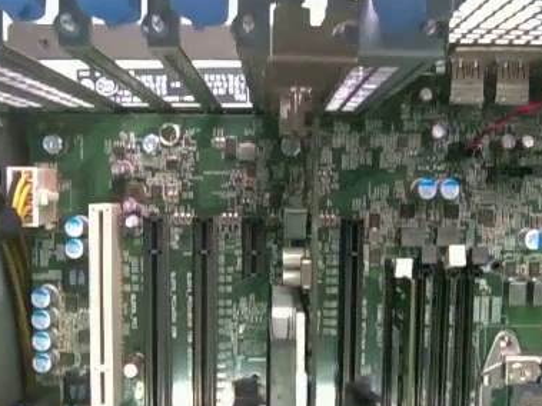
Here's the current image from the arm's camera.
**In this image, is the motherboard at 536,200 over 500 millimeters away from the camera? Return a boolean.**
False

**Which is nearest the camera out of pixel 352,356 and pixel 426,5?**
Pixel 426,5

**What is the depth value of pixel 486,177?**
236 millimeters

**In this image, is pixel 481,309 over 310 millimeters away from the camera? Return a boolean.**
False

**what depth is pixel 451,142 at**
235 millimeters

